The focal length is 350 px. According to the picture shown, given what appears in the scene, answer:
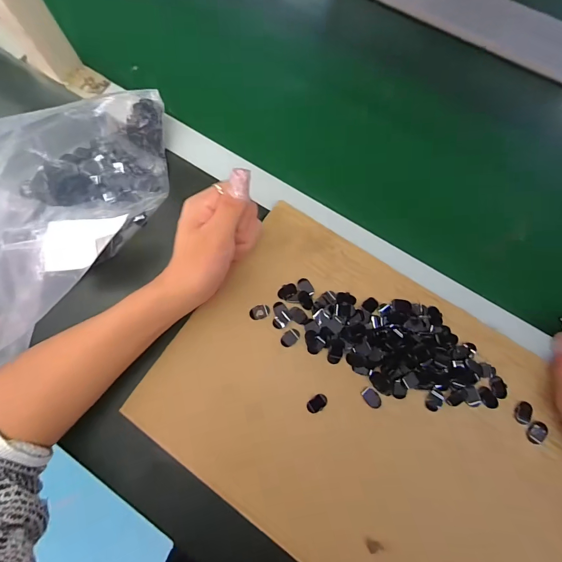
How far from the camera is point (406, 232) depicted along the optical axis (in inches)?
24.93

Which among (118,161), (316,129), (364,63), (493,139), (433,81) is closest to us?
(118,161)

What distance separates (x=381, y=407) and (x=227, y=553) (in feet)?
0.618

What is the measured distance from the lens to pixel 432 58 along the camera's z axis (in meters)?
0.535

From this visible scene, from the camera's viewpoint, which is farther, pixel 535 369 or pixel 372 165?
pixel 372 165

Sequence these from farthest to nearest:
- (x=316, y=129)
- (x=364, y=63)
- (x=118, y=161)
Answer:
(x=316, y=129), (x=364, y=63), (x=118, y=161)

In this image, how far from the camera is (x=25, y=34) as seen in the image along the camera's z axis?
1.217ft

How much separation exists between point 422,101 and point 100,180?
0.494 m

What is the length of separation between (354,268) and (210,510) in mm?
268

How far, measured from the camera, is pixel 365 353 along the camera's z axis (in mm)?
331

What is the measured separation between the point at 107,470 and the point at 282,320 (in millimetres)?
209

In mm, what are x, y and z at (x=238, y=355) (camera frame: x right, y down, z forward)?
(-42, 73, 344)

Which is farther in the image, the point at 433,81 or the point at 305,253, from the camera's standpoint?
the point at 433,81

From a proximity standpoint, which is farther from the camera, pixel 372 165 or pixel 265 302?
pixel 372 165

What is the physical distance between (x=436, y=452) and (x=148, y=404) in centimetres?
26.8

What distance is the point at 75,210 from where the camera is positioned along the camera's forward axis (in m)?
0.356

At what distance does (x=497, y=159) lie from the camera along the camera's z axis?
0.469 m

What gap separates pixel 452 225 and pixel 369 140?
226mm

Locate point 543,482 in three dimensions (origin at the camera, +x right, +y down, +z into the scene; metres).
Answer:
(0.228, 0.175, 0.305)

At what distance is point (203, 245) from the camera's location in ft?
0.973

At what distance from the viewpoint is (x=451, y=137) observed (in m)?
0.534

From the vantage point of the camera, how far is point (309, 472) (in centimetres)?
32.1

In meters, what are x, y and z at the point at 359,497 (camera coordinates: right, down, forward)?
(0.069, 0.190, 0.309)
